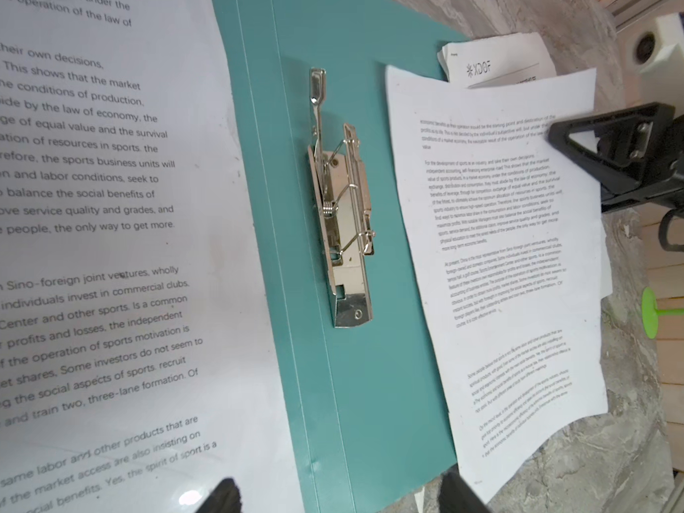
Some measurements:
### In pixel coordinates with the origin at the top-left and y increasing downward, which has the larger y value: the metal clip or the folder?
[A] the folder
[B] the metal clip
A

### Scanning this photo from bottom to top, which of the folder or the metal clip do you reach last?
[A] the folder
[B] the metal clip
B

